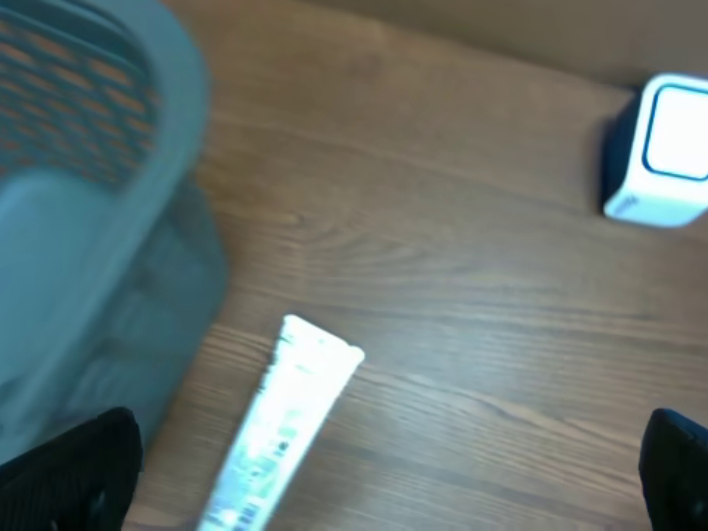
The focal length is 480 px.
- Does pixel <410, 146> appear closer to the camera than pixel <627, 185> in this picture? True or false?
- false
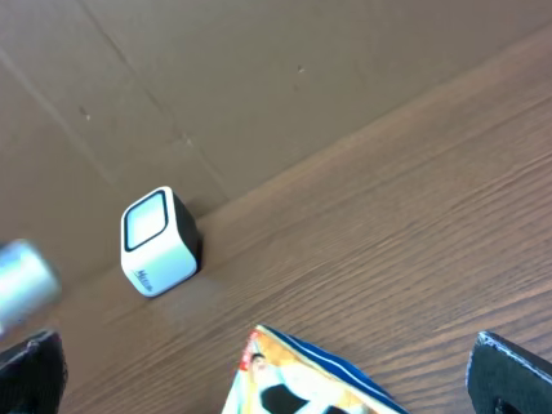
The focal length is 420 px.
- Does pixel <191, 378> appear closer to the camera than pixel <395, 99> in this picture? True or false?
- true
